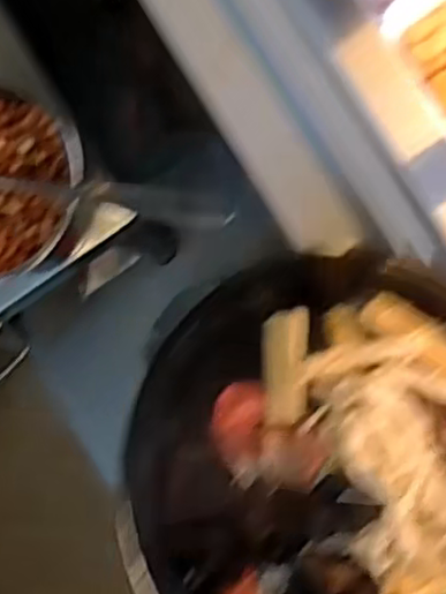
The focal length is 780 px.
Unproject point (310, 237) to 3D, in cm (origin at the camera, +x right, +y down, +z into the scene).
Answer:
(5.5, -3.8, 51.6)

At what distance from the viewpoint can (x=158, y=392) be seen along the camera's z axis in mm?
410

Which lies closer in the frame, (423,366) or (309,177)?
(423,366)

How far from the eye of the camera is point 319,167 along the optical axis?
1.691ft

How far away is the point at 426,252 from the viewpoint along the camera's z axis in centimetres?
50.6

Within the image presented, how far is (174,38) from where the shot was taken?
53.2cm

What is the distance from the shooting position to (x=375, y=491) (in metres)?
0.39

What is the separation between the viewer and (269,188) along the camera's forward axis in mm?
525

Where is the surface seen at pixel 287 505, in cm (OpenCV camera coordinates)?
(3.3, 11.1, 41.6)

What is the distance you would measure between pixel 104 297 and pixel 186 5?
0.93 metres

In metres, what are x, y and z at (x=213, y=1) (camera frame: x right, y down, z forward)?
(-0.007, -0.196, 0.530)

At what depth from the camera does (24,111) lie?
23.37 inches

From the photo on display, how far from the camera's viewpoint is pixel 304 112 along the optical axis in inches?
20.34

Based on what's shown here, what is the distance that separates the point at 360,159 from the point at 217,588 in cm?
27.8

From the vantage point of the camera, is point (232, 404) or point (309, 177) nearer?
point (232, 404)

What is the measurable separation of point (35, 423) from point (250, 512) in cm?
122.5

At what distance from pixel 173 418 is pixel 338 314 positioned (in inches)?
4.48

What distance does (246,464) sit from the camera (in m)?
0.42

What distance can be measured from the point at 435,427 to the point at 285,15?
0.924 feet

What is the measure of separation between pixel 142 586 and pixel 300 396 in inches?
5.08
